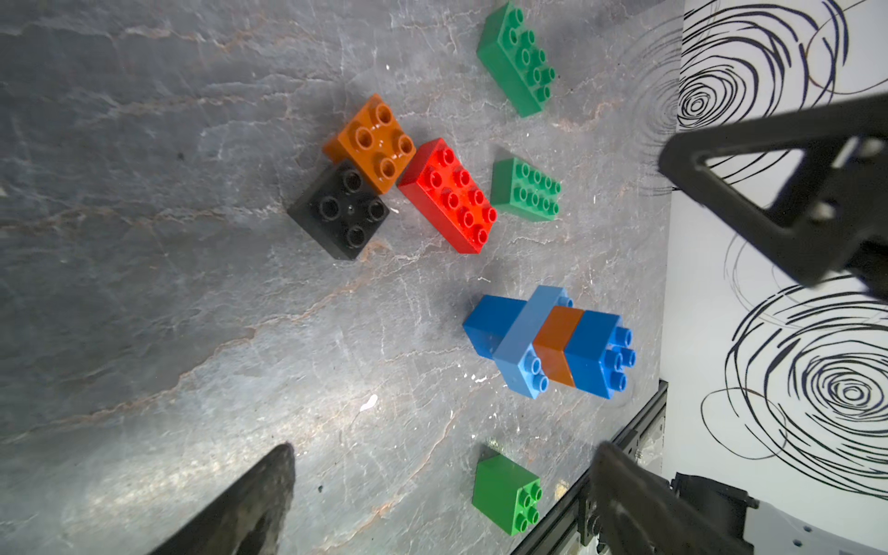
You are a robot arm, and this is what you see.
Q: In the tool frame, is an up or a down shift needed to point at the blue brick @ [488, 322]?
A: down
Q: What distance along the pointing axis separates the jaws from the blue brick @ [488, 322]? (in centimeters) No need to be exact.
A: 12
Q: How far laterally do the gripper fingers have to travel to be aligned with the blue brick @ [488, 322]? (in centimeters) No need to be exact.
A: 3 right
